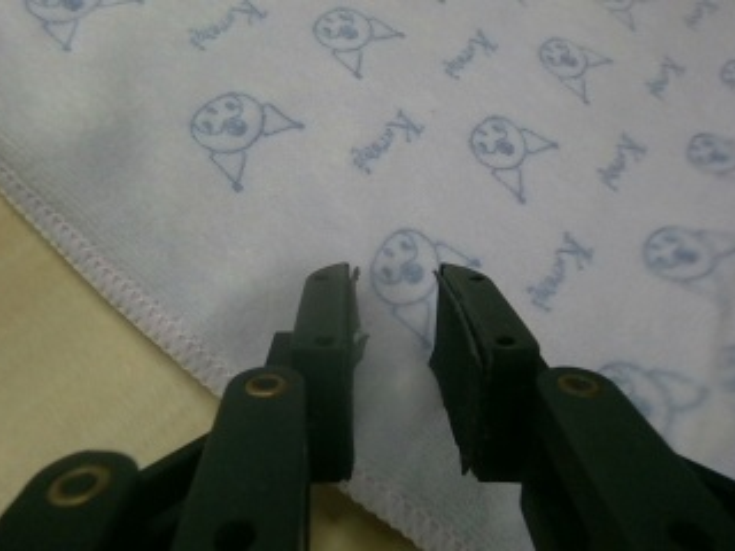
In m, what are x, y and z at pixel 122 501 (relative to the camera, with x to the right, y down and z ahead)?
(-0.027, 0.025, 0.053)

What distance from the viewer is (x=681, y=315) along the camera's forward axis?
139 millimetres

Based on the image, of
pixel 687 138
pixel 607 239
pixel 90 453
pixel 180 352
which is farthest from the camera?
pixel 687 138

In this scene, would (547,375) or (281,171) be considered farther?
(281,171)

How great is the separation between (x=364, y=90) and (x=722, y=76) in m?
0.16

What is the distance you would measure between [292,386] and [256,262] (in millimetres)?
40

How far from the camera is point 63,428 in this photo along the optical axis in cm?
11.7

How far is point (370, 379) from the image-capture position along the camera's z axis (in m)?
0.11

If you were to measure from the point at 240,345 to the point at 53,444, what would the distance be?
0.06m

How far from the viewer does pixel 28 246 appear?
0.337ft

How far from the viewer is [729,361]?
138 mm

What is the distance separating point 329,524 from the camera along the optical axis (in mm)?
103

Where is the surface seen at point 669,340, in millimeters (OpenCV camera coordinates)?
(78, 17, 132)

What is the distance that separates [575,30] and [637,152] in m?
0.06

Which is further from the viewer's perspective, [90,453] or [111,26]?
[111,26]

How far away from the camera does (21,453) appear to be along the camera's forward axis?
113 mm

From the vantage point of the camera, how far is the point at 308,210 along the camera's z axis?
0.12 m

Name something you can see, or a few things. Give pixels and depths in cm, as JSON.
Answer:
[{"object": "cloth", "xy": [552, 138], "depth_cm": 16.4}]
